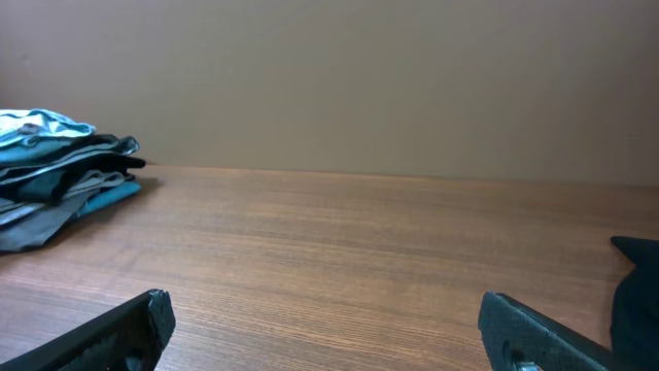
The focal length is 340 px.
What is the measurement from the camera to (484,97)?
52.0 cm

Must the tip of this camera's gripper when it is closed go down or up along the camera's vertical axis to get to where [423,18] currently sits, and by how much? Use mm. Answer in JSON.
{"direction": "up", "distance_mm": 281}

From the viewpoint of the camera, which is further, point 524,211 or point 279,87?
point 279,87

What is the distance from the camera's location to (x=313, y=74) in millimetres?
572

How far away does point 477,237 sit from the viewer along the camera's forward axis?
431mm

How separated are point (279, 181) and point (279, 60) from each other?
0.709ft

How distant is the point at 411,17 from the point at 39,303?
60.3cm

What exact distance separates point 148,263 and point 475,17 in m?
0.560

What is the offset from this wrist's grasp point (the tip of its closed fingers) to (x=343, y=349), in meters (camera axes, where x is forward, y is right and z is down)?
(0.199, 0.015, 0.111)

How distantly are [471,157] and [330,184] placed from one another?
247 mm

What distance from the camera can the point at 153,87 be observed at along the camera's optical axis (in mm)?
663

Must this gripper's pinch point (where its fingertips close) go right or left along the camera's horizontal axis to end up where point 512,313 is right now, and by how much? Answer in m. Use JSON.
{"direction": "right", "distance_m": 0.045}

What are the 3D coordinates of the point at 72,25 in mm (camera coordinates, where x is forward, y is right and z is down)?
(645, -495, -310)

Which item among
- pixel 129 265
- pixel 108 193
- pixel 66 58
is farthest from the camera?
pixel 66 58

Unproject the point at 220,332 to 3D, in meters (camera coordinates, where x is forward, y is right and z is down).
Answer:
(0.319, -0.101, 0.142)

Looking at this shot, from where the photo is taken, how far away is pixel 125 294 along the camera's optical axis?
1.234ft

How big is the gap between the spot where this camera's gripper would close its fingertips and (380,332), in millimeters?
242

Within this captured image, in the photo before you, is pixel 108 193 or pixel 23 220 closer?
pixel 23 220

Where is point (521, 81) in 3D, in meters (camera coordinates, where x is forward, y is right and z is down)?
(0.498, 0.293, -0.154)

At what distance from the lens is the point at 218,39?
1.920 feet

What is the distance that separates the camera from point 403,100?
55.4cm

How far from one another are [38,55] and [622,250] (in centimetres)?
106.1

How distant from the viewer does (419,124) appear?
1.854 feet

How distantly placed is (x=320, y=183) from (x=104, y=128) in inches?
20.55

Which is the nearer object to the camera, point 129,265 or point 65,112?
point 129,265

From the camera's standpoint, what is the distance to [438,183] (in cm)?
57.5

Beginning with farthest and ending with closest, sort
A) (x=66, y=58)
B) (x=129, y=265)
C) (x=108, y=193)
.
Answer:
(x=66, y=58), (x=108, y=193), (x=129, y=265)
